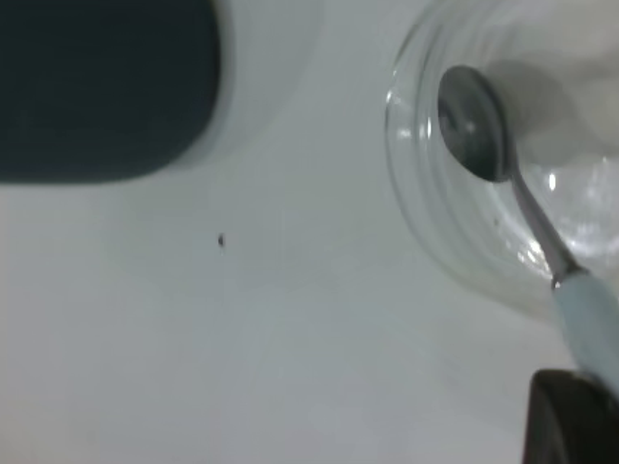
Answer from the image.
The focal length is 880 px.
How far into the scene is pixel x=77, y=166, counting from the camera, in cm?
Depth: 28.7 centimeters.
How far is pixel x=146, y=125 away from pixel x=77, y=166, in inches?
I get 1.0 inches.
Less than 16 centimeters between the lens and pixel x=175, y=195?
no
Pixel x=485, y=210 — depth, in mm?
Approximately 222 millimeters.
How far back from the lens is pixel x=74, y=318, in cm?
Approximately 42.2 centimeters.
